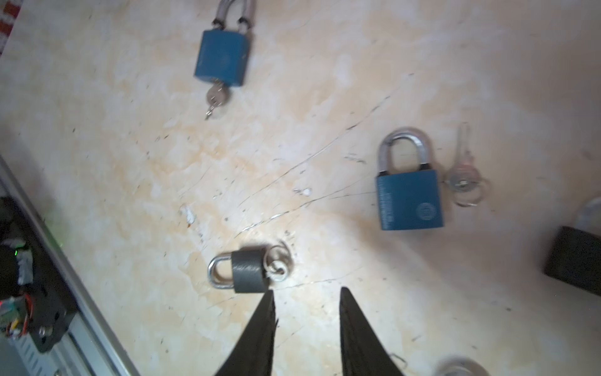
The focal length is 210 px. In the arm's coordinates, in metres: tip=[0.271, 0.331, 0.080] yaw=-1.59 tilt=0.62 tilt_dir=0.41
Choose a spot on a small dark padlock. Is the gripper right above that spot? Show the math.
Small dark padlock: pixel (249, 273)
Spot straight below the gripper: (328, 263)
Offset right in the picture: about -0.061 m
Offset up in the picture: about -0.008 m
Picture right, in the arm's axes = (cos(yaw), sin(yaw)) = (cos(-1.59), sin(-1.59)) = (-0.019, -1.000)
Picture up, in the arm's axes = (-sin(yaw), cos(yaw)) = (1.000, -0.019)
Move = offset right * picture right + offset up * picture up = -0.061 * (-0.019, -1.000) + (-0.008) * (1.000, -0.019) = (-0.007, 0.061) m
Target = tip + move = (0.271, 0.331) + (-0.007, 0.061) = (0.264, 0.392) m
Distance to move = sqrt((-0.007)^2 + 0.061^2) = 0.061 m
Lined up (within 0.02 m)? 0.061 >= 0.02, so no
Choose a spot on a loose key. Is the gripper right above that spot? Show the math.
Loose key: pixel (463, 175)
Spot straight below the gripper: (328, 263)
Offset right in the picture: about 0.090 m
Offset up in the picture: about 0.059 m
Picture right, in the arm's axes = (cos(yaw), sin(yaw)) = (cos(-1.59), sin(-1.59)) = (-0.019, -1.000)
Picture up, in the arm's axes = (-sin(yaw), cos(yaw)) = (1.000, -0.019)
Move = offset right * picture right + offset up * picture up = 0.090 * (-0.019, -1.000) + 0.059 * (1.000, -0.019) = (0.057, -0.091) m
Target = tip + move = (0.271, 0.331) + (0.057, -0.091) = (0.328, 0.240) m
Distance to move = sqrt(0.057^2 + (-0.091)^2) = 0.107 m
Lined up (within 0.02 m)? 0.107 >= 0.02, so no
